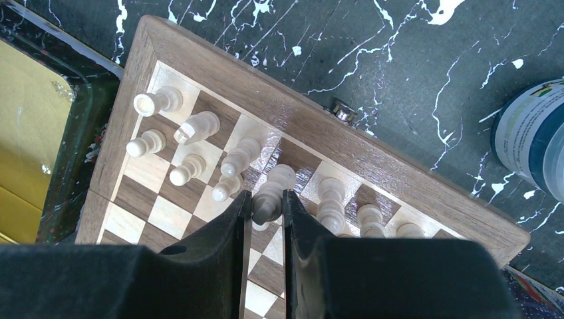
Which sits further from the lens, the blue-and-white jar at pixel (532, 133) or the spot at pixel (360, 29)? spot at pixel (360, 29)
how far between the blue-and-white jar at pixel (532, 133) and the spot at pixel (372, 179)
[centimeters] 8.6
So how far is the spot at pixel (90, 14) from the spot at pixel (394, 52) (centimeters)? 21.7
